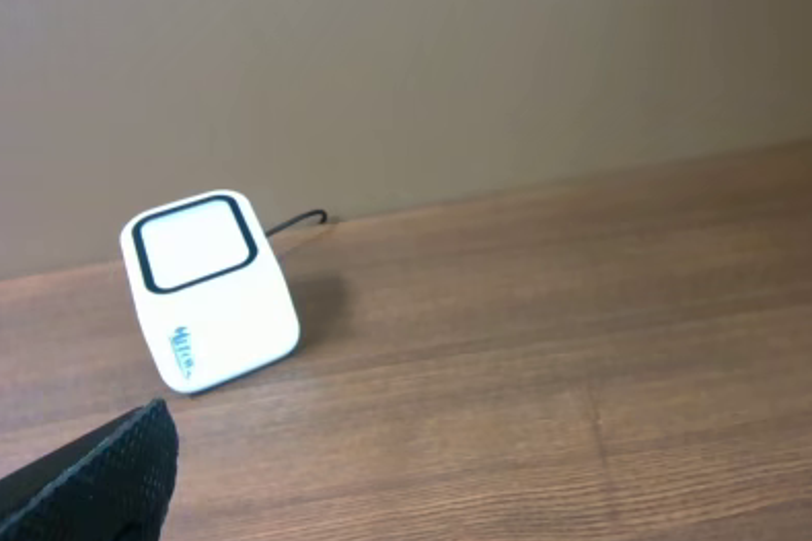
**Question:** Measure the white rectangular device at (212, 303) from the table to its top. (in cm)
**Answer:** 8.7 cm

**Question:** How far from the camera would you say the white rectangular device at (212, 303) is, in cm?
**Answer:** 42.2 cm

